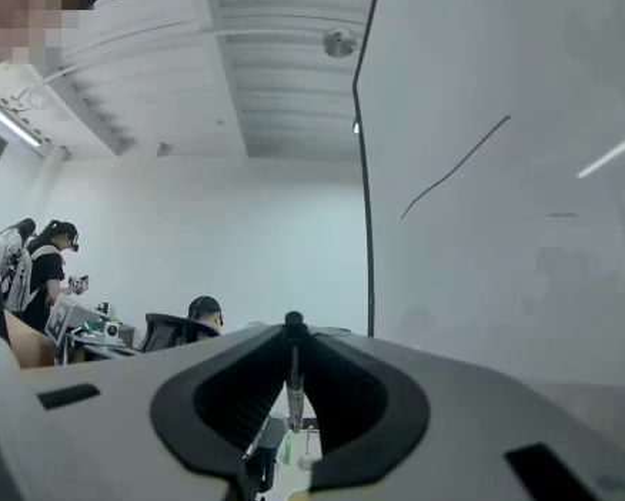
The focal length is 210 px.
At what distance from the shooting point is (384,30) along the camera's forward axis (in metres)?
0.226

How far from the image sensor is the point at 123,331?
1.867 m

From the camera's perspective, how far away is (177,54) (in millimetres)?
1136

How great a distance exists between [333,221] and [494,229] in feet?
7.628

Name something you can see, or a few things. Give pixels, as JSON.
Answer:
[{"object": "marker", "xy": [296, 363]}]

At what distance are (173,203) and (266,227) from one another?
121.3 cm

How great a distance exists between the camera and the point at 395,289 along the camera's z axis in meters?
0.254

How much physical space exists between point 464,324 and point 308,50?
198.0 centimetres

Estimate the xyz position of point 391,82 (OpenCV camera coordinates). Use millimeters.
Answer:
(116, -229, 238)

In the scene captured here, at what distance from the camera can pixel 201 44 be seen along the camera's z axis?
108.9 centimetres

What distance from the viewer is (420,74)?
0.560ft

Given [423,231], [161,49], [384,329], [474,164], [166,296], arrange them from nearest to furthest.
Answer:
[474,164] → [423,231] → [384,329] → [161,49] → [166,296]

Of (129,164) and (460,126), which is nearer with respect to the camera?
(460,126)

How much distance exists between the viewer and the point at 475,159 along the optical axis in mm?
125

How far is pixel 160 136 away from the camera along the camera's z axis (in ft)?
7.178

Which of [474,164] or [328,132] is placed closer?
[474,164]

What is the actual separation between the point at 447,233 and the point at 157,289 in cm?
269.4

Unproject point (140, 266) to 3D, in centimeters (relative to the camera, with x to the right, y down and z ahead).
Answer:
(-199.2, 24.2, 209.3)
